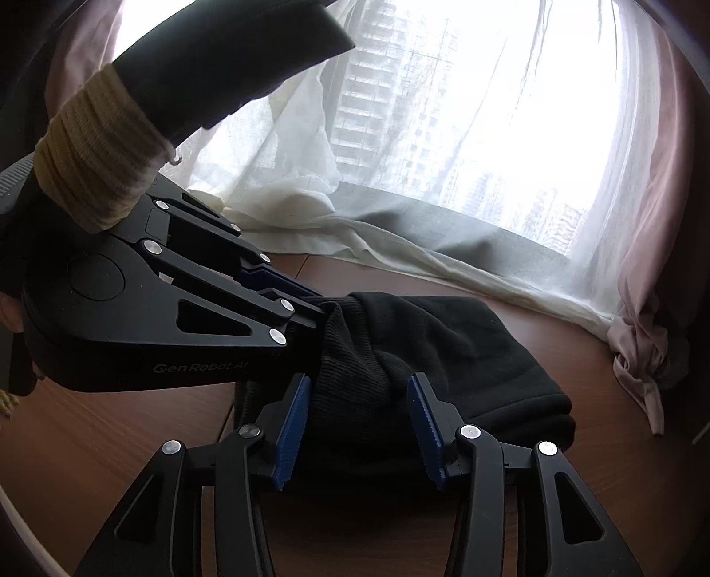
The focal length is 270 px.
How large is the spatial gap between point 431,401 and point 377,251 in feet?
1.298

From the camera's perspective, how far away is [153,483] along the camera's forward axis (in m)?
0.047

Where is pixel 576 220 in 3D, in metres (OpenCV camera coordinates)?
(0.443, -0.167, 0.390)

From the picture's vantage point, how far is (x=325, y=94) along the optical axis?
0.339m

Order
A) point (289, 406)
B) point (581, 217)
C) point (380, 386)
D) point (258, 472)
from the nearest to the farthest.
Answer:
1. point (258, 472)
2. point (289, 406)
3. point (380, 386)
4. point (581, 217)

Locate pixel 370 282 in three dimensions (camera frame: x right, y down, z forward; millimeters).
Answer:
(23, -31, 386)

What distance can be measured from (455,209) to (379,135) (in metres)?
0.190

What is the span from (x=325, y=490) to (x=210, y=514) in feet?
0.223

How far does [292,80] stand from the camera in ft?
0.977

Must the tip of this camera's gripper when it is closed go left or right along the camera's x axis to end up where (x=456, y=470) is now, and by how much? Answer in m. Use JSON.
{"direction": "right", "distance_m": 0.028}

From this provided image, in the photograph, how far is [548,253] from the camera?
43.5 centimetres

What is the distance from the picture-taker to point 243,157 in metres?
0.378

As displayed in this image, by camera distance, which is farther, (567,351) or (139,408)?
(567,351)

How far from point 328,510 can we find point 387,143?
47.2 centimetres

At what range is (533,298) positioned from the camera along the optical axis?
446 mm

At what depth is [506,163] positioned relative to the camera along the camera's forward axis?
37.6cm

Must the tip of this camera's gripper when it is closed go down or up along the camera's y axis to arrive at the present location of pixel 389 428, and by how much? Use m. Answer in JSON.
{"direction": "down", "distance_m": 0.025}

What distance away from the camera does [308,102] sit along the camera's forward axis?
1.068 feet

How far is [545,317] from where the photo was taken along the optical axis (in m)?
0.442

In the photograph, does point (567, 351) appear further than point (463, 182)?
No

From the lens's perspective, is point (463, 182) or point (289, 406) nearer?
point (289, 406)

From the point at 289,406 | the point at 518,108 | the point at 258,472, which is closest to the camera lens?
the point at 258,472

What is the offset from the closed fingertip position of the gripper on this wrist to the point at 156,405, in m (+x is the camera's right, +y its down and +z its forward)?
(-0.138, 0.034, 0.013)

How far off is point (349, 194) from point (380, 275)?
6.35 inches

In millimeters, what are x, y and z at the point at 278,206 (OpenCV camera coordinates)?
(-120, -152, 394)

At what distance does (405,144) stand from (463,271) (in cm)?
24.2

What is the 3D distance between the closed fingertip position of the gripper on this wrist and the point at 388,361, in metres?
0.021
